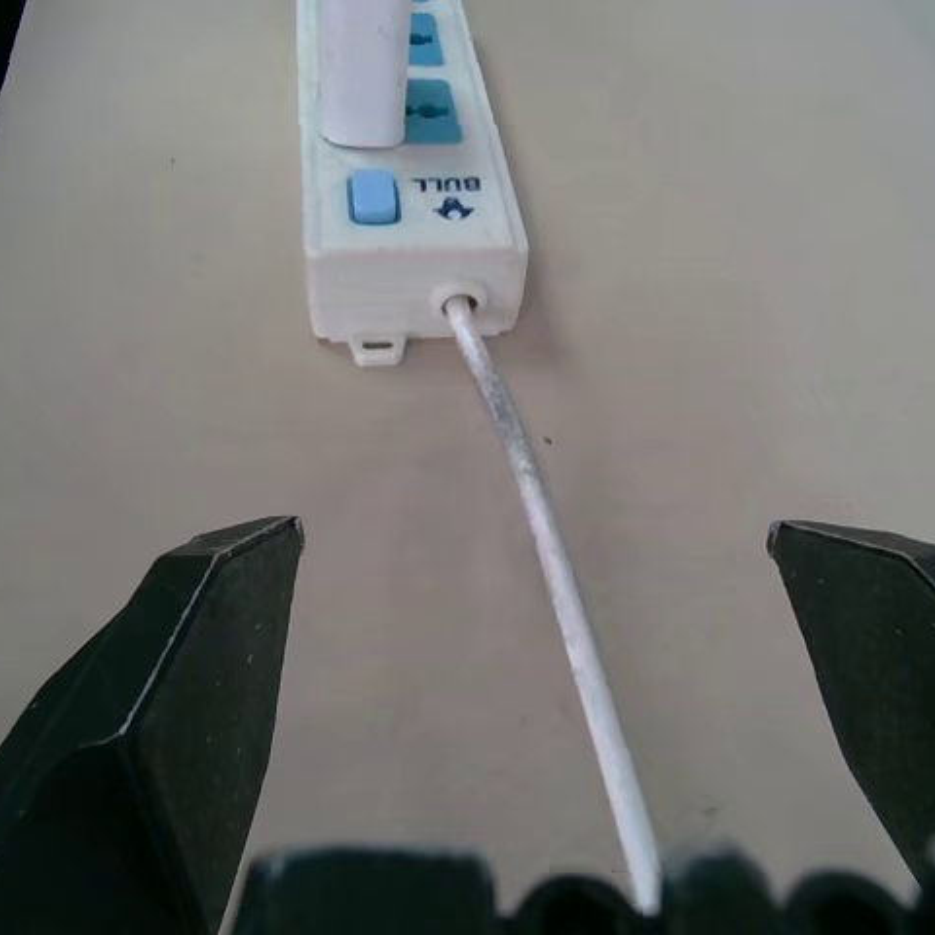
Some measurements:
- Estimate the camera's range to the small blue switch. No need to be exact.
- 0.19 m.
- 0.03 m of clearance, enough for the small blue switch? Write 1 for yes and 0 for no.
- 1
